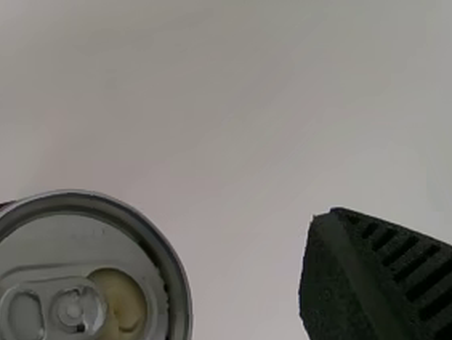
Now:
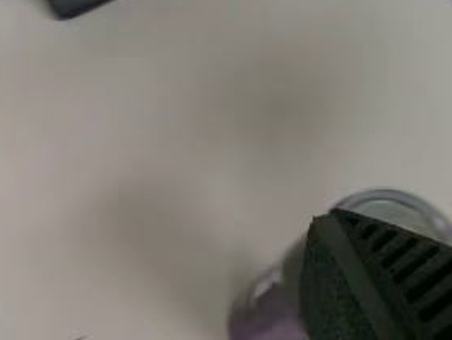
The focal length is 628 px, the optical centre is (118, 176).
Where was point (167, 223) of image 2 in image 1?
[128, 8]
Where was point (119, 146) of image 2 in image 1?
out of view
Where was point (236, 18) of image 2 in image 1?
out of view
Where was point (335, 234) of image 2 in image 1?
on the gripper
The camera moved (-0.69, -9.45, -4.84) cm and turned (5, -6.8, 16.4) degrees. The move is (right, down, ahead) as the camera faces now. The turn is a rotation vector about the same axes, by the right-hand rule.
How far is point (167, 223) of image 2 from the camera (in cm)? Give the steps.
Same point in image 1: (128, 8)
Lens distortion: small
Without the rotation = (128, 8) rotated by (-5, 6.8, -16.4) degrees = (161, 58)
Shift in y = 58 - 223 = -165 px
Pixels from centre = 58 - 176 = -118 px
Depth = (focal length · move down - pixels from centre · move ahead) / shift = (628 · (-9.45) - (-118) · (-4.84)) / (-165) = (-5934.6 - 571.12) / (-165) = -6505.72 / (-165) = 39.4 cm
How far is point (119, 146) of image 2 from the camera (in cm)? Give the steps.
Same point in image 1: out of view, so can't triangulate
Depth by eye ≈ 41.1 cm
